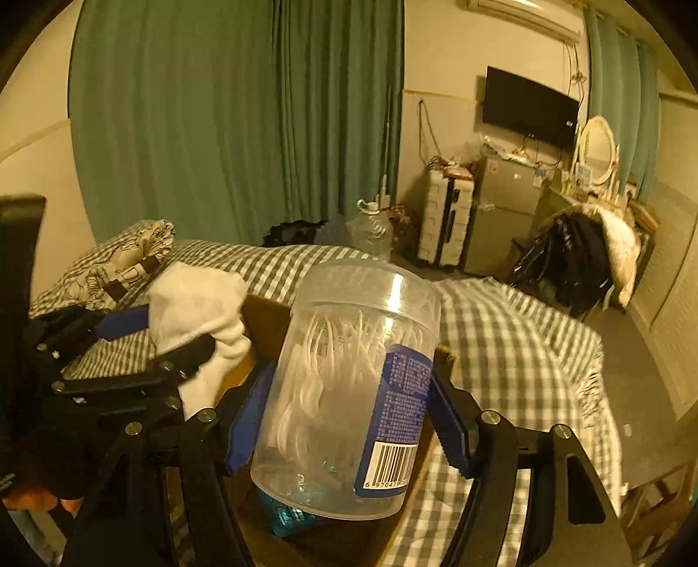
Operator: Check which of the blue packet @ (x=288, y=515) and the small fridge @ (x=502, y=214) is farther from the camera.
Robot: the small fridge
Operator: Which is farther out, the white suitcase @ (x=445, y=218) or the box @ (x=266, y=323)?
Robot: the white suitcase
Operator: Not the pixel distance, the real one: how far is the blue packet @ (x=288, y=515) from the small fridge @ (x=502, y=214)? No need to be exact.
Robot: 1680 millimetres
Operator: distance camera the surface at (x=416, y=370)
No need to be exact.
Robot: 91 millimetres
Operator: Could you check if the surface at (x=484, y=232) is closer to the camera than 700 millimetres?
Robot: no
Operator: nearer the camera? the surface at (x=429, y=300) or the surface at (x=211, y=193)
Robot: the surface at (x=429, y=300)
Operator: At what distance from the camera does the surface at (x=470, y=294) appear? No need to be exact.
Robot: 311 millimetres
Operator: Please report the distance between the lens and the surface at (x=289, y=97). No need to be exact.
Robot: 1589 millimetres
